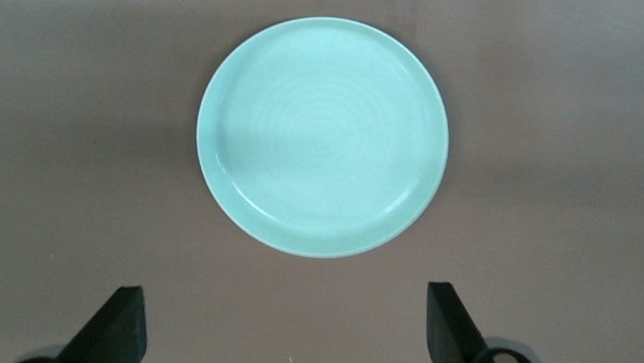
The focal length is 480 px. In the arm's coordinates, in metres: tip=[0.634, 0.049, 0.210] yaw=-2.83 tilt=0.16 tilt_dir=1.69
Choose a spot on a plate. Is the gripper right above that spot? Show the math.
Plate: at (323, 131)
Spot straight below the gripper: (313, 125)
Offset right in the image ≈ 0.008 m
Offset up in the image ≈ -0.005 m
Image right, in the arm's axes = (cos(yaw), sin(yaw)) = (cos(-2.83), sin(-2.83)) = (-0.952, -0.307)
Image up, in the arm's axes = (-sin(yaw), cos(yaw)) = (0.307, -0.952)
Move = offset right × image right + offset up × image up = 0.008 × (-0.952, -0.307) + (-0.005) × (0.307, -0.952) = (-0.009, 0.002) m
Goal = tip + move = (0.634, 0.049) + (-0.009, 0.002) = (0.625, 0.051) m
Distance to move = √((-0.009)² + 0.002²) = 0.009 m
Lined up (within 0.02 m)? 0.009 < 0.02, so yes
